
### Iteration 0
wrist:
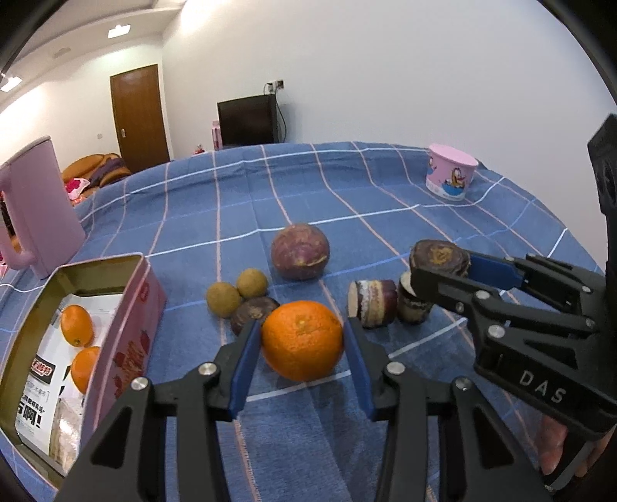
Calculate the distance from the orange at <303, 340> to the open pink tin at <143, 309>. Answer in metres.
Somewhere around 0.129 m.

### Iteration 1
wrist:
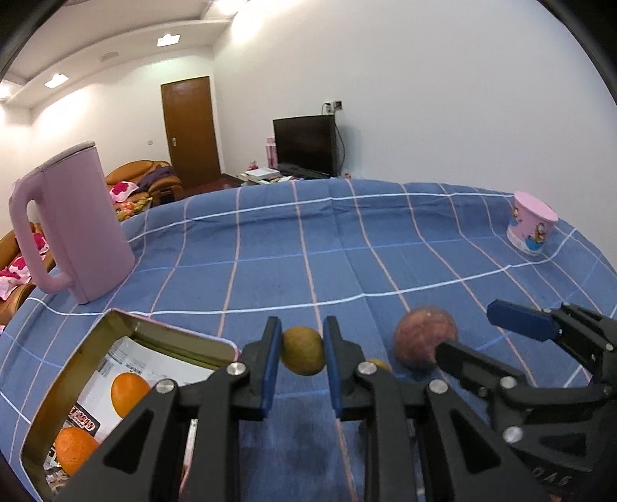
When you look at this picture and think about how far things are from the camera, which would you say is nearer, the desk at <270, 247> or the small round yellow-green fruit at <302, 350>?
Should be the small round yellow-green fruit.
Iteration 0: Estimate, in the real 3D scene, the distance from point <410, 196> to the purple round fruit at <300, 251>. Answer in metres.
0.275 m
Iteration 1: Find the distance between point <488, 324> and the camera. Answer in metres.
0.176 m.
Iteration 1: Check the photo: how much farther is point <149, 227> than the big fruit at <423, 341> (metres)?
My estimate is 0.207 m.
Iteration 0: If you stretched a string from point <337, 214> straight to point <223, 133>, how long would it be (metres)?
That's roughly 2.030 m.
